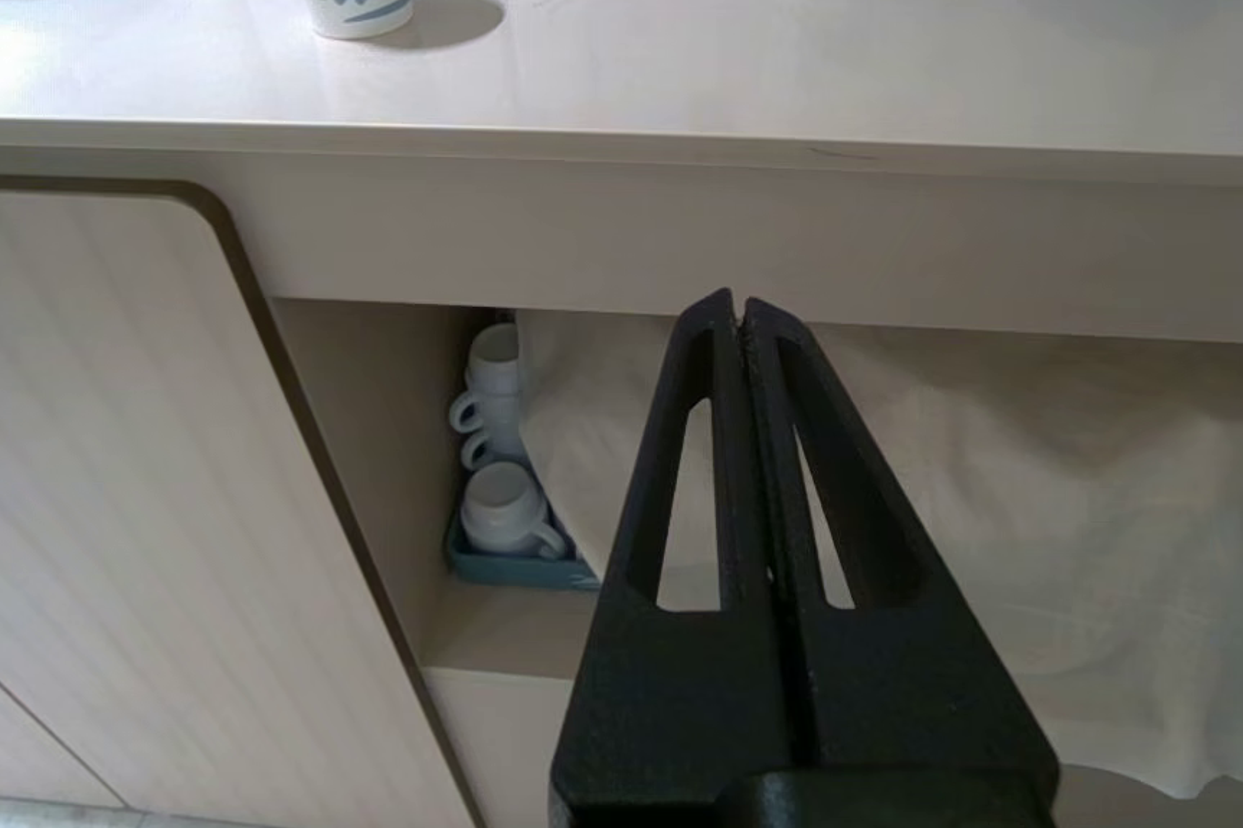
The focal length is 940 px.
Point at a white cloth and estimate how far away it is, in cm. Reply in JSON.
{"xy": [1197, 509], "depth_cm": 64.8}
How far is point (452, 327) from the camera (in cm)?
79.2
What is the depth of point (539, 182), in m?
0.418
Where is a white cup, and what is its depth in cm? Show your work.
Location: (506, 504)
Edges: (482, 468), (524, 555)
Size in pixels = √((524 - 482)² + (555 - 468)²) = 97 px
Physical size ≈ 8.1 cm
Distance from the camera = focal length × physical size / size in pixels = 940 × 8.1 / 97 = 78.5 cm
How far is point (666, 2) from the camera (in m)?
0.495
